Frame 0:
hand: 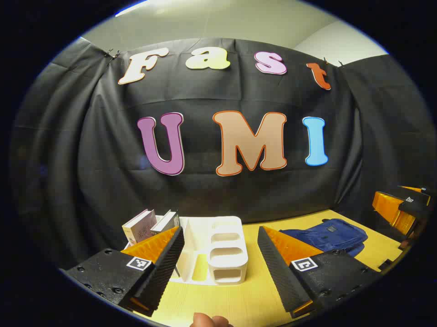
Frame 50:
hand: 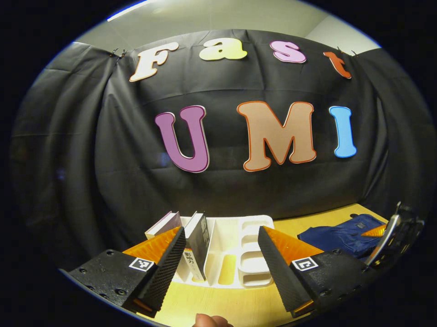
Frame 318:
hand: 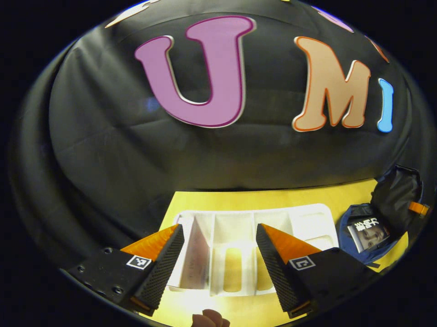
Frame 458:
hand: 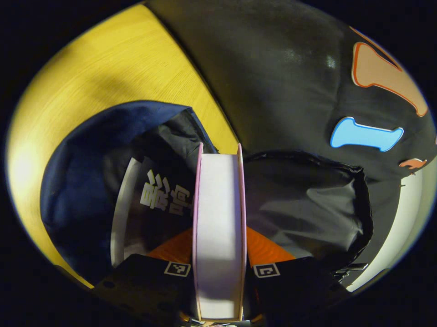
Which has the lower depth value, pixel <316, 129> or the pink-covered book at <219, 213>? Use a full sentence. Pixel <316, 129> and the pink-covered book at <219, 213> differ in depth, and the closer of them is the pink-covered book at <219, 213>.
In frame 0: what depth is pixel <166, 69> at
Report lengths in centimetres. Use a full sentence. Pixel <166, 69> lies at roughly 63.5 cm from the camera.
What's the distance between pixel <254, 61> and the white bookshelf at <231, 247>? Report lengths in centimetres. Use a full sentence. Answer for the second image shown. From pixel <254, 61> to the white bookshelf at <231, 247> it is 94.3 cm.
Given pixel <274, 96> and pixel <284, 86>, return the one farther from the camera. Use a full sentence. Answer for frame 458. As for pixel <274, 96> and pixel <284, 86>, the farther away is pixel <274, 96>.
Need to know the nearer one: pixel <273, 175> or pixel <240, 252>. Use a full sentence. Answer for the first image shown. Of pixel <240, 252> and pixel <273, 175>, the one nearer the lens is pixel <240, 252>.
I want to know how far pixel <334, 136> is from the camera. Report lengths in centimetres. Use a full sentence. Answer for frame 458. Seen from the camera, pixel <334, 136> lies at a depth of 32.5 cm.
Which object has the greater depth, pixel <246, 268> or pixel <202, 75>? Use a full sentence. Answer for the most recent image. Between pixel <246, 268> and pixel <202, 75>, the more distant from the lens is pixel <202, 75>.
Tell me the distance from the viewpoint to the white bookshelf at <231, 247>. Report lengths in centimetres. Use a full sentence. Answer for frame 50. The camera sees the white bookshelf at <231, 247> at a depth of 46.1 cm.
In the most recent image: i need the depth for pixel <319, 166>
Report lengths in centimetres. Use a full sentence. The distance from the camera to pixel <319, 166> comes out to 17.1 cm.
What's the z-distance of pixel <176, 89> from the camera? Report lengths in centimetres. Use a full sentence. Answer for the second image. From where the picture was taken, pixel <176, 89> is about 60.0 cm away.
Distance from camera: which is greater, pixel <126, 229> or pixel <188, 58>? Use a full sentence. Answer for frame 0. Between pixel <126, 229> and pixel <188, 58>, the one lying at greater depth is pixel <188, 58>.
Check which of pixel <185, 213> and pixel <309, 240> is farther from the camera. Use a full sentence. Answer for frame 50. Of pixel <185, 213> and pixel <309, 240>, the one farther from the camera is pixel <185, 213>.
